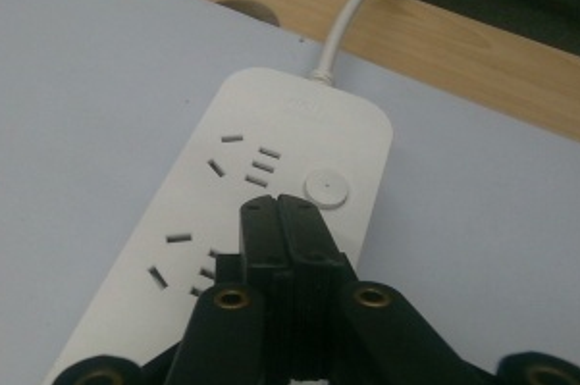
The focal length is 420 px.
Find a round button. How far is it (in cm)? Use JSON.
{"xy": [324, 187], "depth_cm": 13.4}
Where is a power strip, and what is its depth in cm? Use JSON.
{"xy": [293, 137], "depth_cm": 14.4}
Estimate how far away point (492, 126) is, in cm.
19.3
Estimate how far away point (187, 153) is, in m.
0.140
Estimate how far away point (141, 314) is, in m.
0.114
